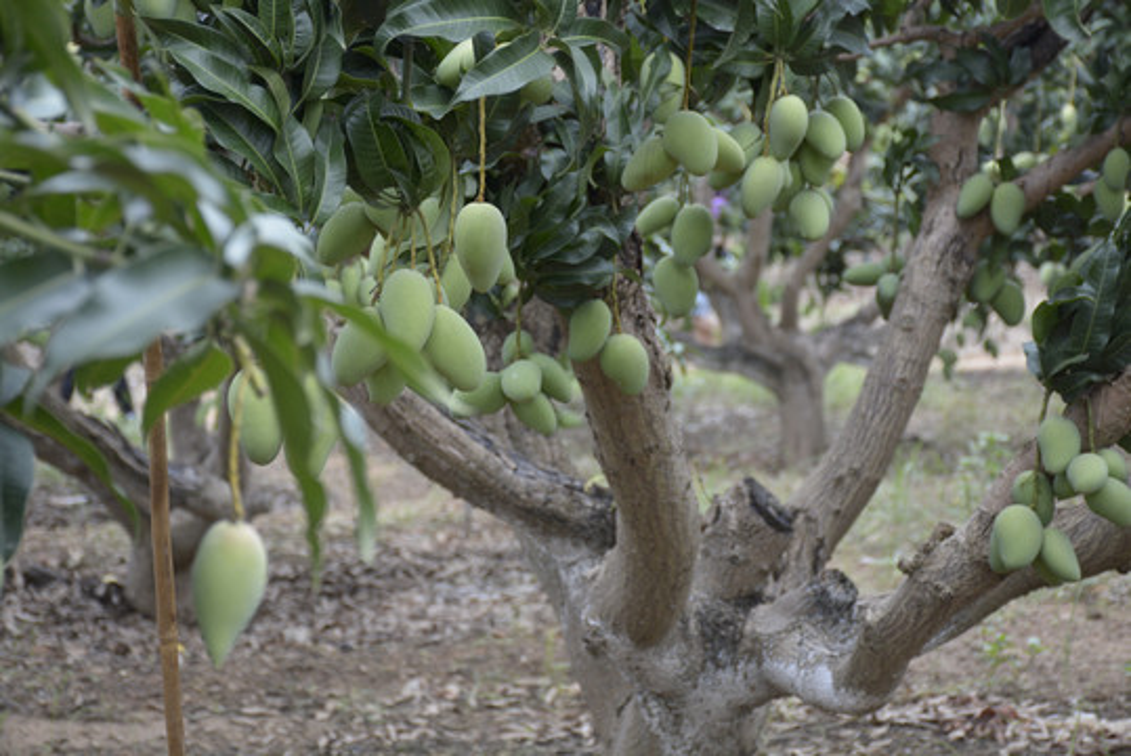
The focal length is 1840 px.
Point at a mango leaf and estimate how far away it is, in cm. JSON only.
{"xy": [137, 309], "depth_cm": 122.2}
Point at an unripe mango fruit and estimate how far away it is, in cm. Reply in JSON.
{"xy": [227, 584], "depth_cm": 145.4}
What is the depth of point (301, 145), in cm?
202.3
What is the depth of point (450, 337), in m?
1.943
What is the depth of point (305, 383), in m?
1.312
